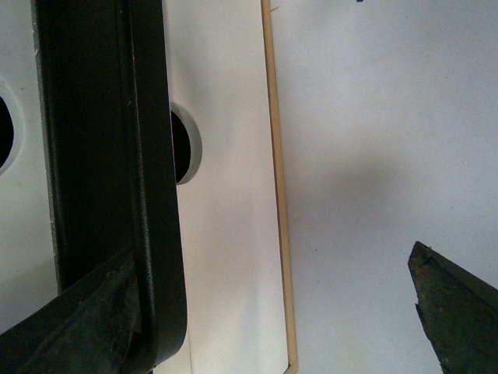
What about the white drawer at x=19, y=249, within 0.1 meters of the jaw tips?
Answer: Yes
